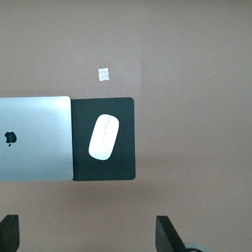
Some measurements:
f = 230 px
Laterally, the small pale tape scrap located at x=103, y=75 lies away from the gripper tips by 1.2cm right.
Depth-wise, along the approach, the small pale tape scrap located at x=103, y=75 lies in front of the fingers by 41.4cm.
